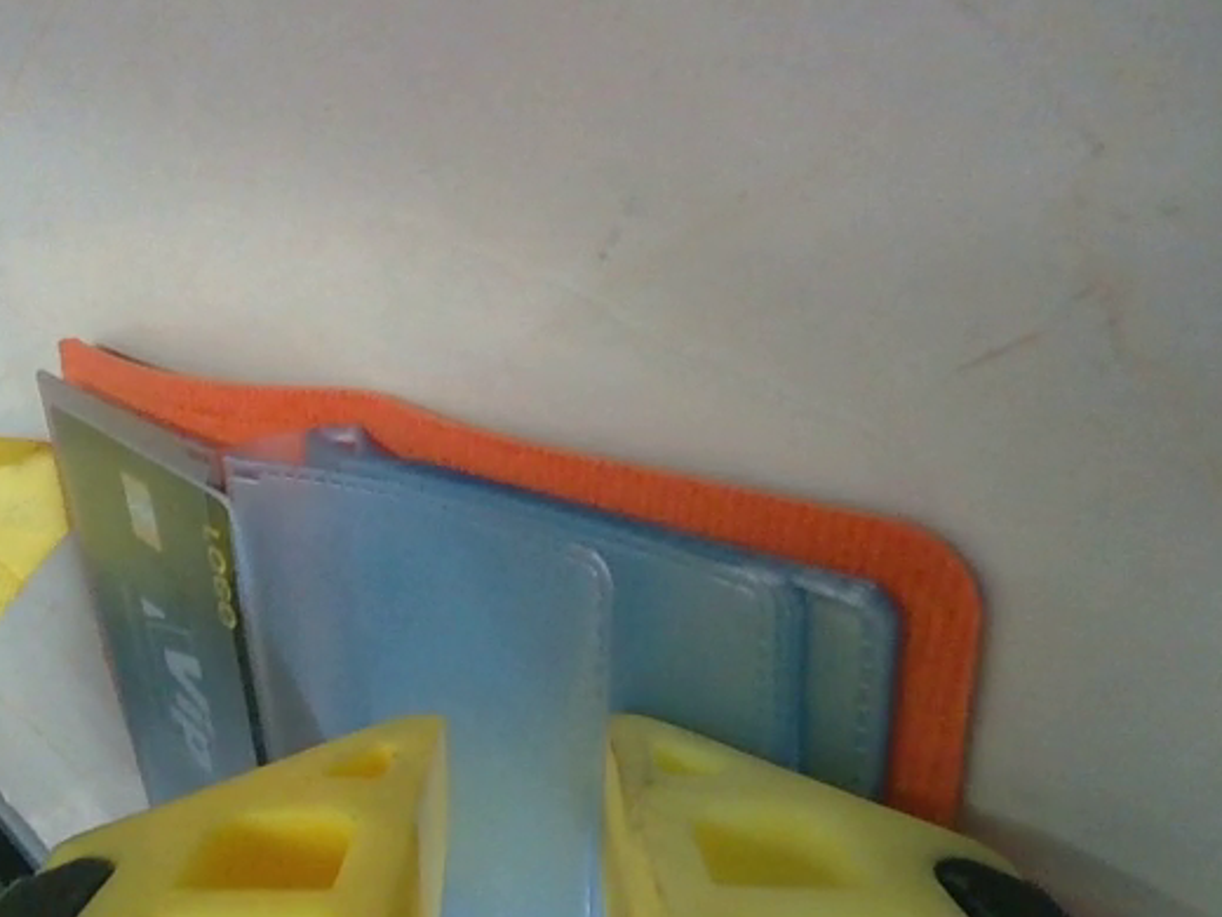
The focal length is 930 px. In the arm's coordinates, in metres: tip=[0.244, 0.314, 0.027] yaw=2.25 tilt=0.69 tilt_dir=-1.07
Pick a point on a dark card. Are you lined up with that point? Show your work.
Dark card: at (160, 572)
Where the gripper would land if lowered vertically: (564, 722)
Offset right in the picture ≈ -0.071 m
Offset up in the picture ≈ -0.005 m (measured parallel to the ground, though from here the point appears above the landing spot)
Picture right, in the arm's axes = (cos(yaw), sin(yaw)) = (cos(2.25), sin(2.25)) = (-0.628, 0.778)
Picture up, in the arm's axes = (-sin(yaw), cos(yaw)) = (-0.778, -0.628)
Move = offset right × picture right + offset up × picture up = -0.071 × (-0.628, 0.778) + (-0.005) × (-0.778, -0.628) = (0.048, -0.052) m
New position = tip + move = (0.244, 0.314) + (0.048, -0.052) = (0.292, 0.262) m
Length of the move = √(0.048² + (-0.052)²) = 0.071 m
Lined up (within 0.02 m)? 0.071 ≥ 0.02, so no
